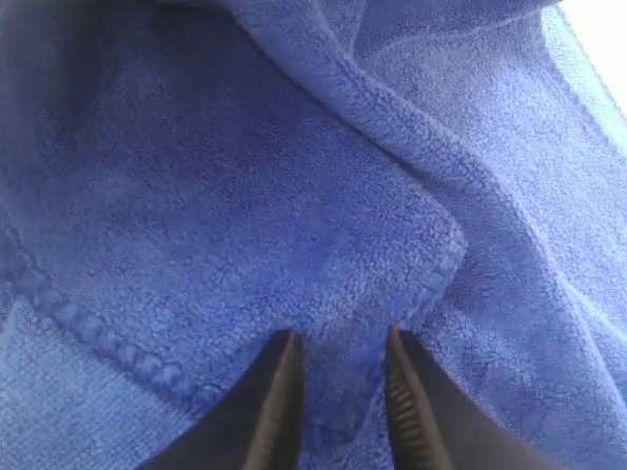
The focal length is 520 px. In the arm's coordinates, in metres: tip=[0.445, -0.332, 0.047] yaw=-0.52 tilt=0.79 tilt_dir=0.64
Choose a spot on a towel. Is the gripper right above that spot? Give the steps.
Towel: pixel (317, 190)
Spot straight below the gripper: (317, 373)
Offset right in the picture ≈ 0.001 m
Offset up in the picture ≈ 0.054 m
Picture right, in the arm's axes = (cos(yaw), sin(yaw)) = (cos(-0.52), sin(-0.52)) = (0.868, -0.497)
Picture up, in the arm's axes = (-sin(yaw), cos(yaw)) = (0.497, 0.868)
Move = offset right * picture right + offset up * picture up = 0.001 * (0.868, -0.497) + 0.054 * (0.497, 0.868) = (0.028, 0.046) m
New position = tip + move = (0.445, -0.332) + (0.028, 0.046) = (0.473, -0.286) m
Length of the move = sqrt(0.028^2 + 0.046^2) = 0.054 m
Lined up (within 0.02 m)? 0.054 >= 0.02, so no
